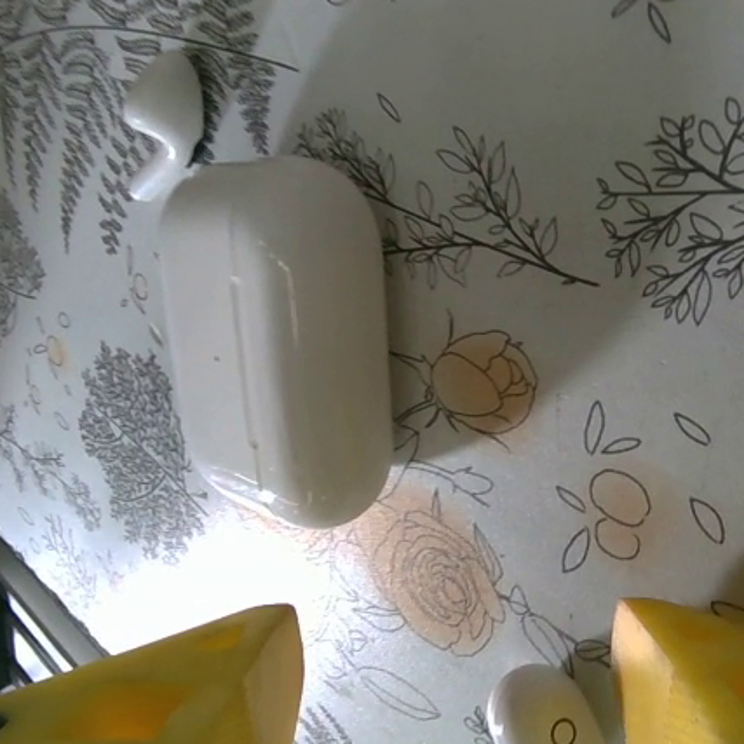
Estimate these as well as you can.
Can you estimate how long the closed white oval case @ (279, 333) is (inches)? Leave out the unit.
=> 2.2
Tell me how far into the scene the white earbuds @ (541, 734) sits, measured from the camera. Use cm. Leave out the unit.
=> 9.6
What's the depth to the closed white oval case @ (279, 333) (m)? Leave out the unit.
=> 0.098
